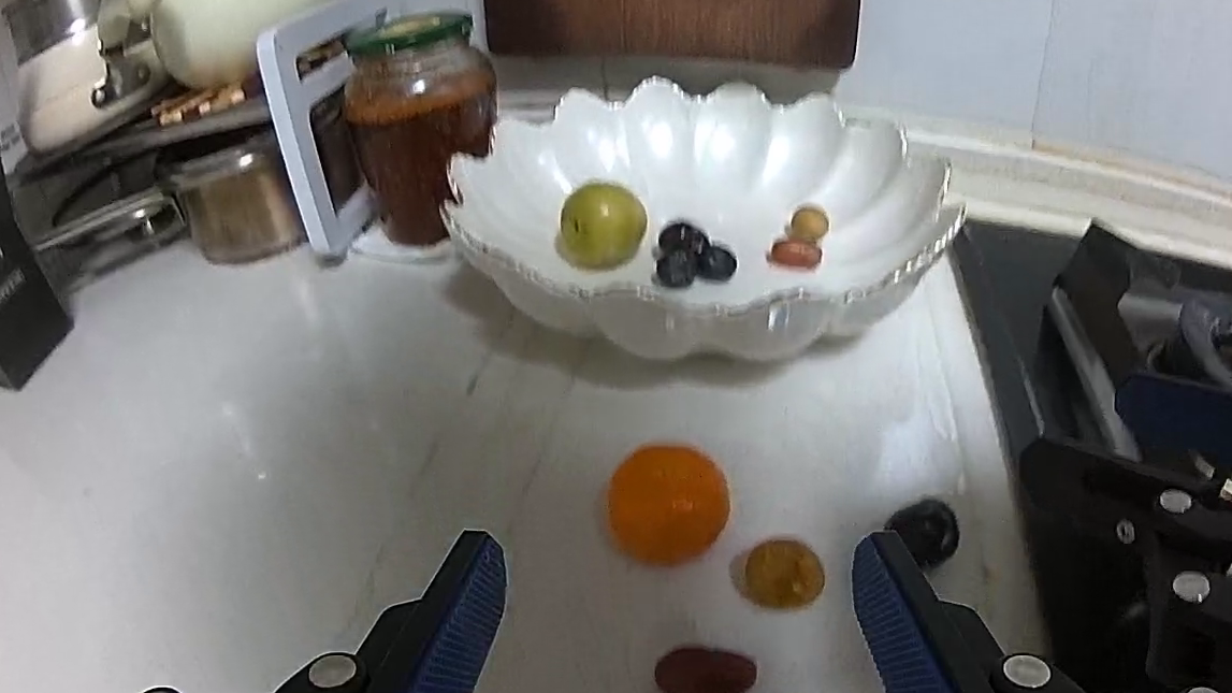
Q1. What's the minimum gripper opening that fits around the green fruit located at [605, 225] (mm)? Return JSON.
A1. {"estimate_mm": 49}

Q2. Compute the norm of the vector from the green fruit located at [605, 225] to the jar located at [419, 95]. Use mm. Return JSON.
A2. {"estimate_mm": 144}

